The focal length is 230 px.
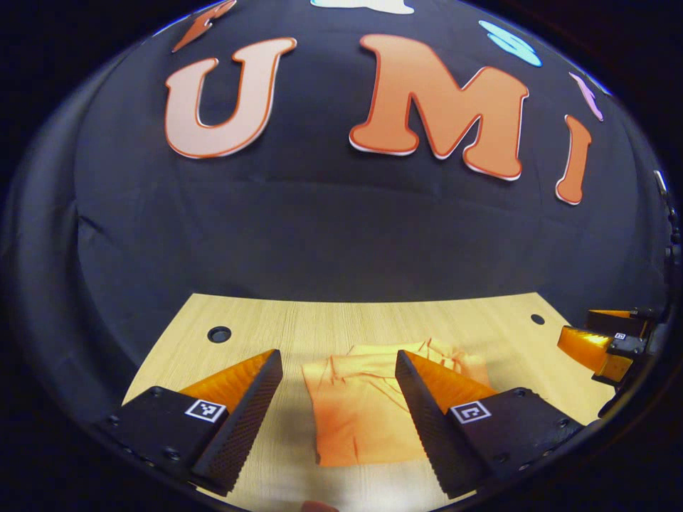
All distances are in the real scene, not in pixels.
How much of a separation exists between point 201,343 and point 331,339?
26.7cm

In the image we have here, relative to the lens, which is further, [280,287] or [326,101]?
[280,287]

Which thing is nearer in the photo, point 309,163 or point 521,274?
point 309,163

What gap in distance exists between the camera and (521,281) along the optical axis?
50.2 centimetres

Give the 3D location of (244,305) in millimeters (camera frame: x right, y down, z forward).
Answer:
(-222, 128, 476)

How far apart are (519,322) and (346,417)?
53.5 cm

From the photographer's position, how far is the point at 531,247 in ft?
1.416

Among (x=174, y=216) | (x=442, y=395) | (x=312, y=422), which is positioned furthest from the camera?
(x=174, y=216)

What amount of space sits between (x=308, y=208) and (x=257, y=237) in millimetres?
117

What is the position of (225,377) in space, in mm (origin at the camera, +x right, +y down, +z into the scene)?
(-64, 75, 96)

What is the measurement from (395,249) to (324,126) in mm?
278

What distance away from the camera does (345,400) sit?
283 millimetres

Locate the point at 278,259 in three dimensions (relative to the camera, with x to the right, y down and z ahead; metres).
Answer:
(-0.123, 0.007, 0.432)

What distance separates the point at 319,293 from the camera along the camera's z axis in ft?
1.590

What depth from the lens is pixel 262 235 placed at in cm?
40.1

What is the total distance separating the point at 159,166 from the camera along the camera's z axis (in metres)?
0.297

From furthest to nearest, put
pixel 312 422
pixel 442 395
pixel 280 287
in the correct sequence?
pixel 280 287 → pixel 312 422 → pixel 442 395

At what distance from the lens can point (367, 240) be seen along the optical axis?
0.411 metres

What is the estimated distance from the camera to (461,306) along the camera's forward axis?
51.6 centimetres

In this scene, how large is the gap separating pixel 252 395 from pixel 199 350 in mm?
374

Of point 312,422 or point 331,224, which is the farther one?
point 331,224

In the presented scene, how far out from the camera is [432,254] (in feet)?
1.411

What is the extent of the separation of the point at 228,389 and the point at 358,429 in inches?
10.36
